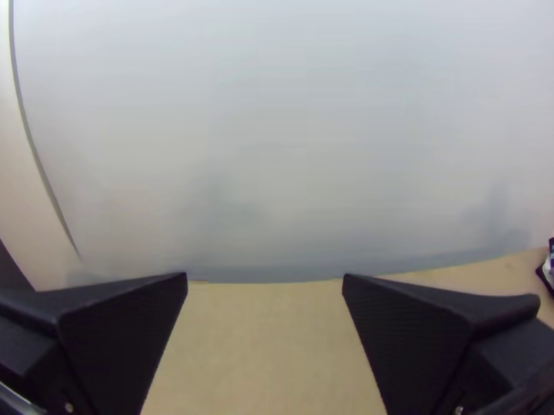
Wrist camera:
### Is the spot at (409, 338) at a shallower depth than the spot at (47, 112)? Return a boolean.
True

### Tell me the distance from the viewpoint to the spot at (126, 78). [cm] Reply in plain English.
From where the picture was taken, the spot at (126, 78) is about 41.8 cm away.

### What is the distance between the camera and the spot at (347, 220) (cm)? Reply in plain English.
The spot at (347, 220) sits 60.9 cm from the camera.

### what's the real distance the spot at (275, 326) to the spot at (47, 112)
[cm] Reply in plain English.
Straight-line distance, the spot at (275, 326) to the spot at (47, 112): 71.3 cm.

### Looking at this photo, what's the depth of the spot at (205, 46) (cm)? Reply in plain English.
Measured from the camera, the spot at (205, 46) is 39.9 cm away.

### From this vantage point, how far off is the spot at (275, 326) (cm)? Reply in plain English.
The distance between the lens and the spot at (275, 326) is 44.6 cm.

